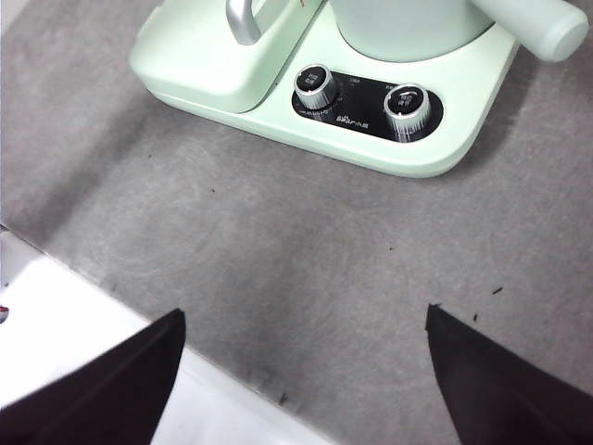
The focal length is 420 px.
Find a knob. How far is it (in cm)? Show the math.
Pixel: (316, 87)
Opposite edges: (306, 68), (325, 106)
Size in pixels = √((325 − 306)² + (106 − 68)²) = 42 px
Actual size ≈ 3.6 cm
Depth = focal length × actual size ÷ size in pixels = 420 × 3.6 ÷ 42 = 36.0 cm
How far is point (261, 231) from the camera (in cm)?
40.2
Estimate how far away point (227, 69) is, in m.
0.373
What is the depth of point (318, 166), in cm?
40.8
